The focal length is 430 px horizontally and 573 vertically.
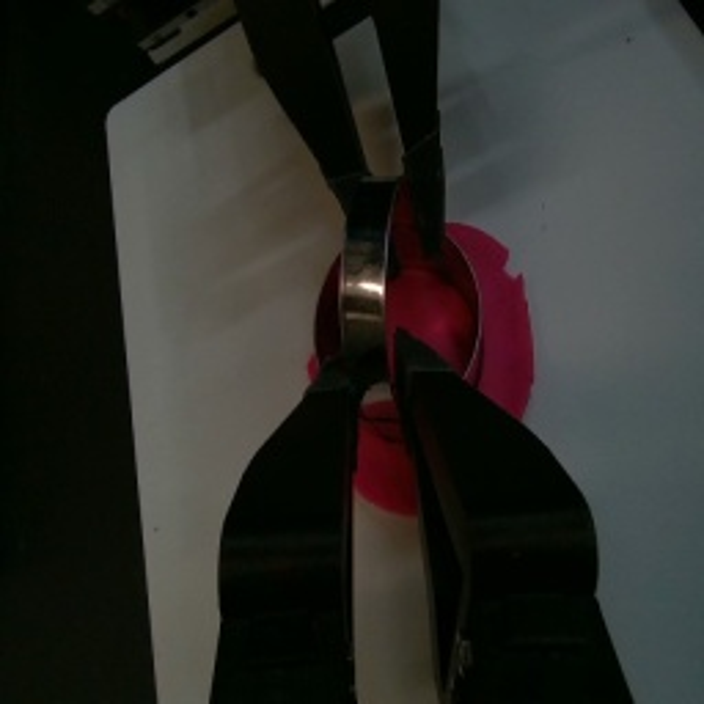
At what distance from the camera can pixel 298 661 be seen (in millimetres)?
66

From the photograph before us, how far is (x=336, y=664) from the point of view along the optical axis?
0.07m

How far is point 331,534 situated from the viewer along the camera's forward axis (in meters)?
0.07

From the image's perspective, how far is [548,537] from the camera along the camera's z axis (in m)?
0.07

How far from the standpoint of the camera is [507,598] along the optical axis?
0.07 metres

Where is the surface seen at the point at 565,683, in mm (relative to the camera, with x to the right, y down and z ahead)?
(32, 36, 63)

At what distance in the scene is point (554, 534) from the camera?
0.233 ft

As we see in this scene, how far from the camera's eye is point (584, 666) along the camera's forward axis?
6.4 cm

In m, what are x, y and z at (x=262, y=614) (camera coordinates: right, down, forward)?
(-0.014, 0.032, 0.071)

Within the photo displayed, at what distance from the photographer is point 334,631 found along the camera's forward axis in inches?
2.74

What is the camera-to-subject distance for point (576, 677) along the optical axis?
6.3cm

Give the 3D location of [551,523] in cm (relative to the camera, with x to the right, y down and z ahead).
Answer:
(3.4, 2.2, 7.2)
